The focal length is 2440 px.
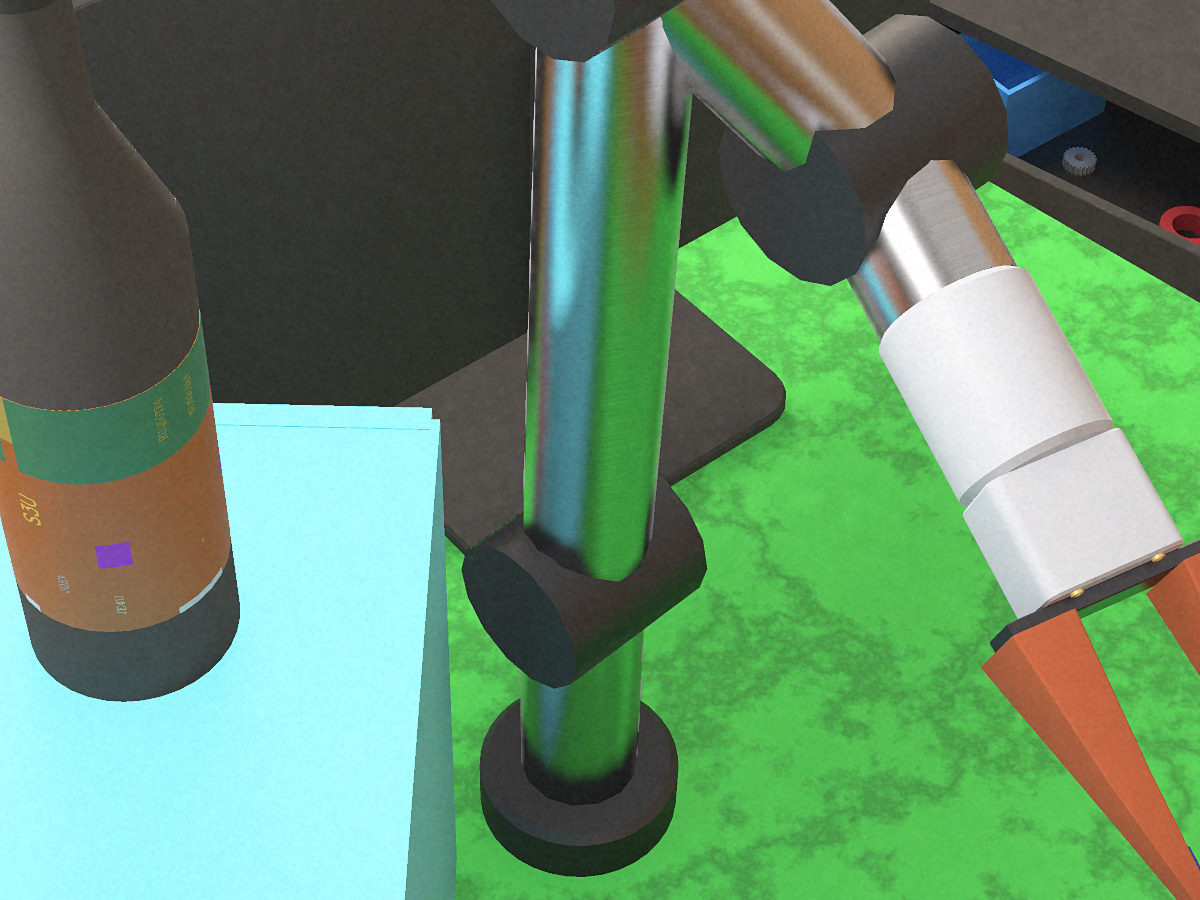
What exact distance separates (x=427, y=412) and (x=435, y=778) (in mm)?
149

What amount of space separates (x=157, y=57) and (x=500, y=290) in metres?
0.301

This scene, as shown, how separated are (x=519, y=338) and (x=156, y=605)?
1.998 feet

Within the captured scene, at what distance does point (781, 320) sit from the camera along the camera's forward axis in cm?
144.8

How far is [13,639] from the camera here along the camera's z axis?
88.2cm

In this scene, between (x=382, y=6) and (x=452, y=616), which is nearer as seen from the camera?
(x=382, y=6)

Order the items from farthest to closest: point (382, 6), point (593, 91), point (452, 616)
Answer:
point (452, 616) → point (382, 6) → point (593, 91)

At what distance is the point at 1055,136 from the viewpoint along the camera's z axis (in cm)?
223.6

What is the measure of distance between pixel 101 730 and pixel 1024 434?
13.35 inches

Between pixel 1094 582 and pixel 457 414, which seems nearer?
pixel 1094 582

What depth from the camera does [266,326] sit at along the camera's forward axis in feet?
3.856

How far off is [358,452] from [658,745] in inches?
12.30

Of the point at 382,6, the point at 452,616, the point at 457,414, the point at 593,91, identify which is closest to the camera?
the point at 593,91

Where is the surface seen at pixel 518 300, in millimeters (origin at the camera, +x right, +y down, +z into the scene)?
(-43, -79, 1298)

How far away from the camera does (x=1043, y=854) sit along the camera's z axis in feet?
3.937

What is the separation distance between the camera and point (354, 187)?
115.7 cm

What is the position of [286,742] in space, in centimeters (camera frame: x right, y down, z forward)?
(-11.0, 10.2, 85.4)

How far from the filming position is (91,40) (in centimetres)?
99.6

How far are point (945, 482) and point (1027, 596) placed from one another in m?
0.508

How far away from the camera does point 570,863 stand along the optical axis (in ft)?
3.846

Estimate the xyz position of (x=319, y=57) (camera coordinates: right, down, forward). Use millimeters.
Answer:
(-125, -175, 1088)

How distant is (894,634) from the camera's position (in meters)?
1.291
